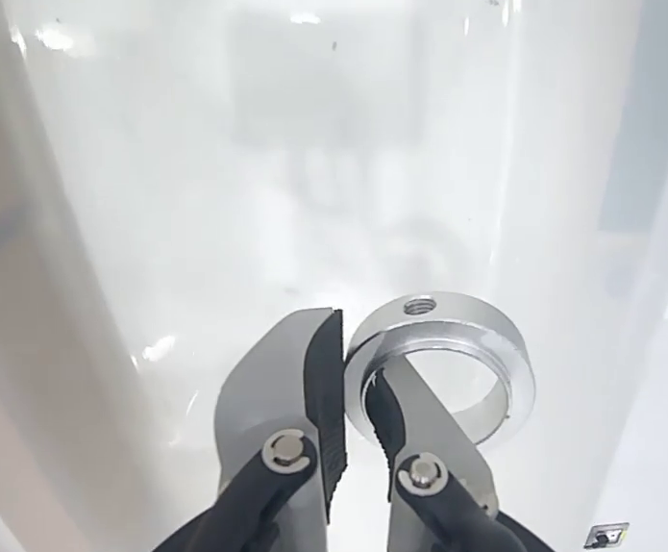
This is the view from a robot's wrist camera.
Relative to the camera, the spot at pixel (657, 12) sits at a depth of 161 mm.
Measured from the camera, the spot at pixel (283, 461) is 83 mm away.
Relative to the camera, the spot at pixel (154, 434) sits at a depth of 230 mm.
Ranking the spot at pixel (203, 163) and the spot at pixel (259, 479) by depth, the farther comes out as the spot at pixel (203, 163).
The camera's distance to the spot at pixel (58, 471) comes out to 167 mm.
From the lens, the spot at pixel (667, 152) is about 180 mm away.
